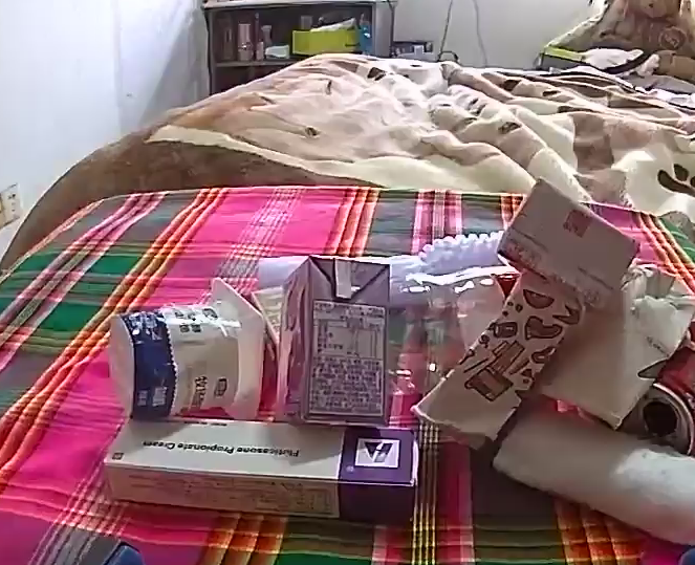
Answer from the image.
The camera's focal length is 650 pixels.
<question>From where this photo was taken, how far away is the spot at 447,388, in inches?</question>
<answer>Approx. 10.5 inches</answer>
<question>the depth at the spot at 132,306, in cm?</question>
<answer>Approx. 42.6 centimetres</answer>
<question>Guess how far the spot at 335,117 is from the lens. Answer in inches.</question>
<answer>Approx. 41.3 inches</answer>
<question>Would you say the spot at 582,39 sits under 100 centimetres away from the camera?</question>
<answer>No</answer>
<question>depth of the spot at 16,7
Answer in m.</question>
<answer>Approx. 1.397 metres</answer>
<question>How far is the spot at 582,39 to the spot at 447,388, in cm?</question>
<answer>Approx. 258.1 centimetres</answer>
